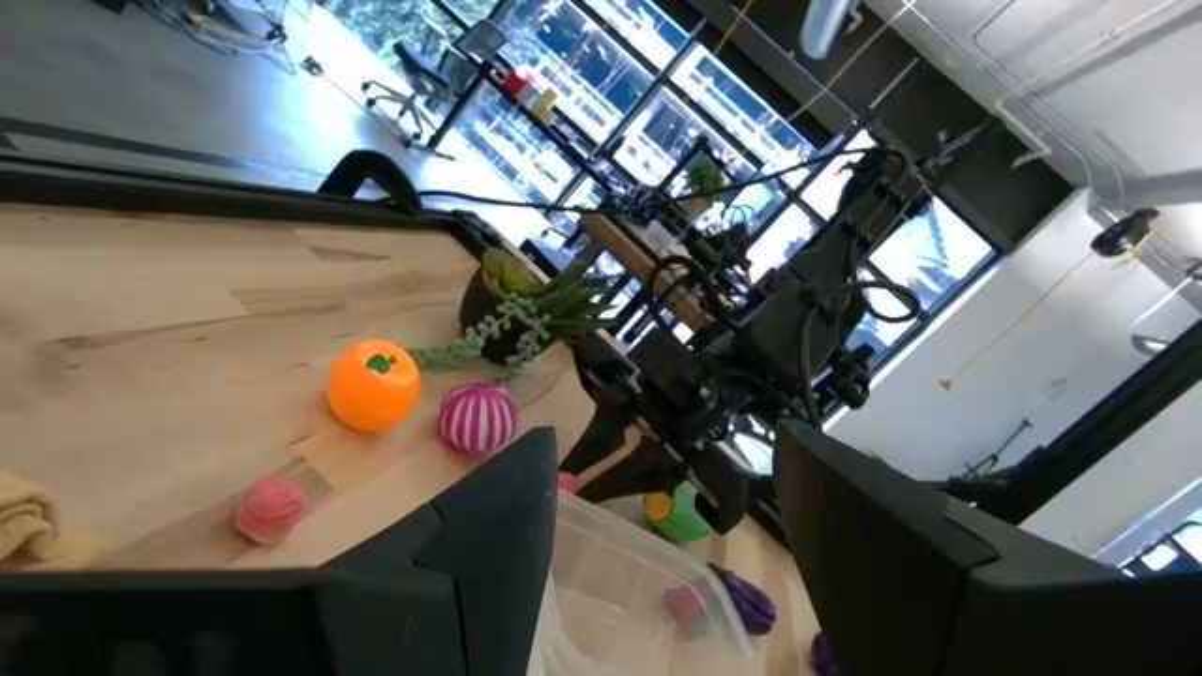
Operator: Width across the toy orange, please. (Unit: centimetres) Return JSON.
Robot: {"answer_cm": 5.0}
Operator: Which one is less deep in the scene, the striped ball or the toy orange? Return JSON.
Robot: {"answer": "toy orange"}
